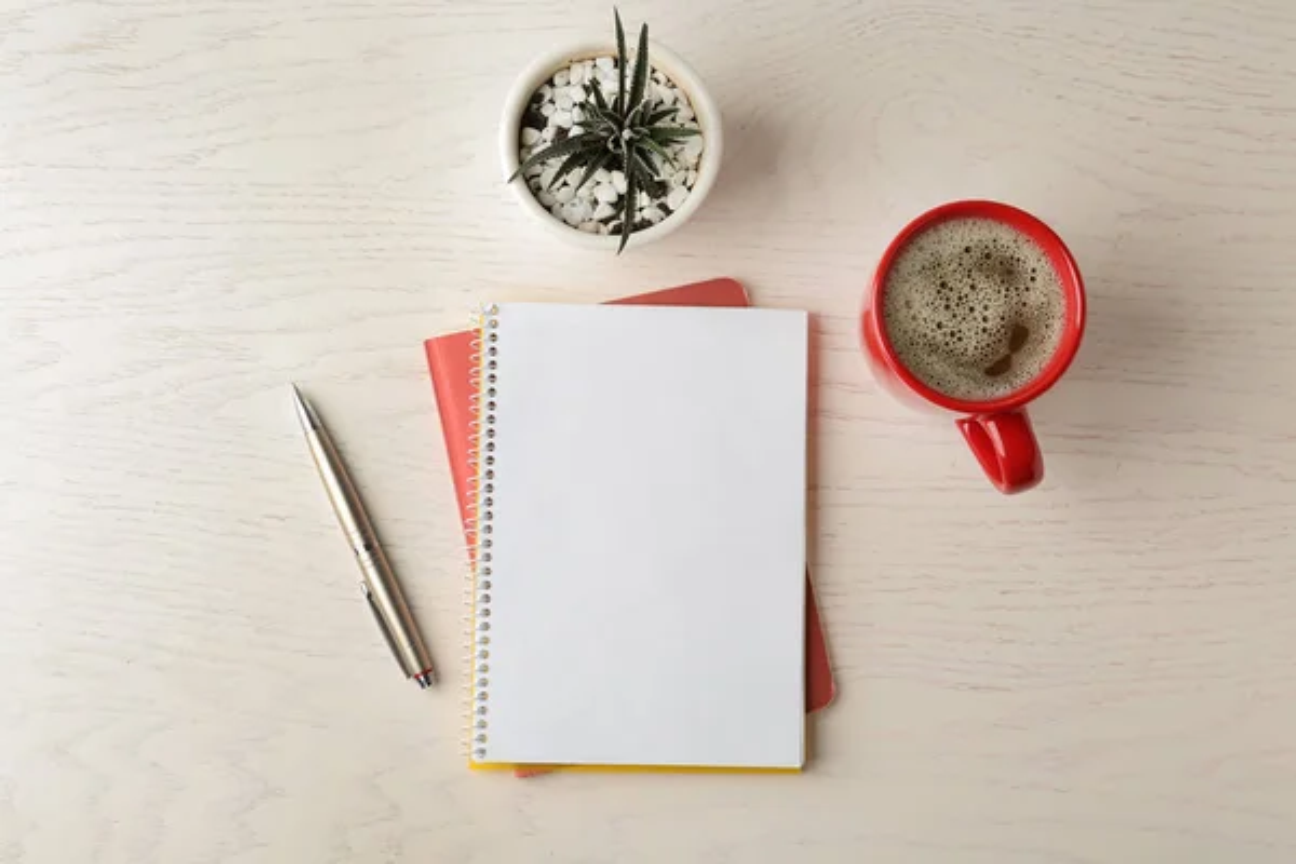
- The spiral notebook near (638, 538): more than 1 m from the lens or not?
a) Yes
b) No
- b
